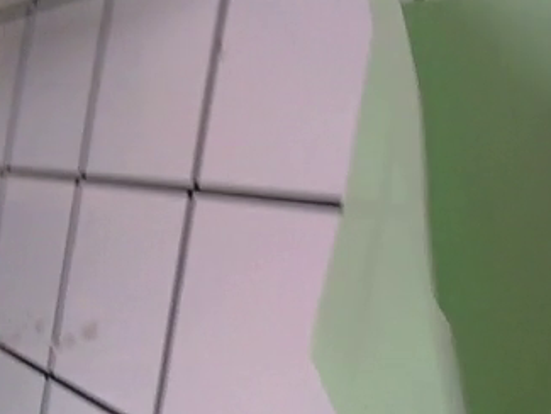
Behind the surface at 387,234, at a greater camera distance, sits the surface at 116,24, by 15 centimeters.
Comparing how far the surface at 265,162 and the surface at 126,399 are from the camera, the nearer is the surface at 265,162.
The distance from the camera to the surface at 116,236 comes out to 32 centimeters.
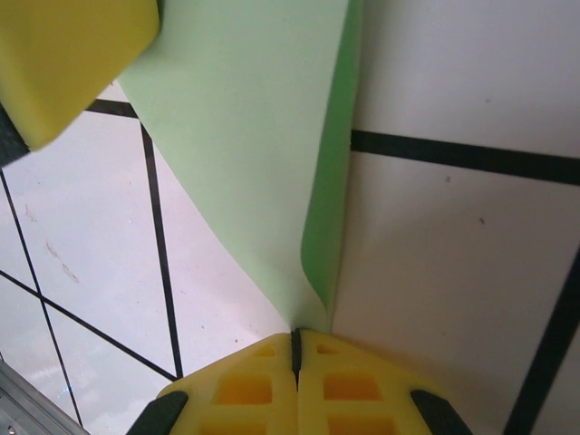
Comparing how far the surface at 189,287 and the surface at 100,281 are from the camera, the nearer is the surface at 189,287.
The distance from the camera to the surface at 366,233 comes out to 7 centimeters.
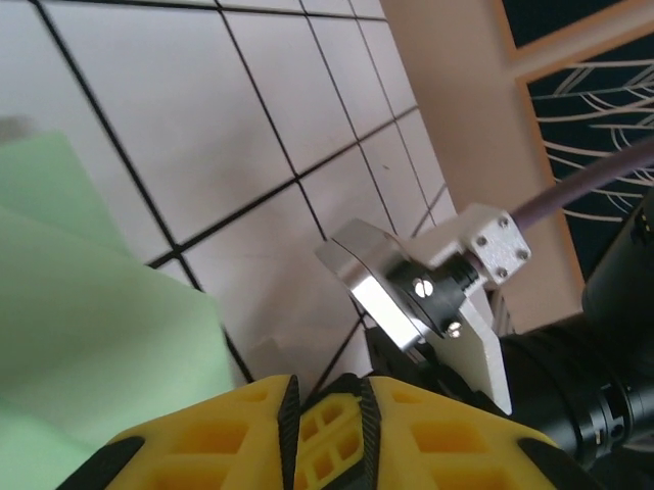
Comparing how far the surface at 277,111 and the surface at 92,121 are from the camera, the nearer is the surface at 92,121.
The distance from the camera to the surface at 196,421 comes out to 7 centimeters.
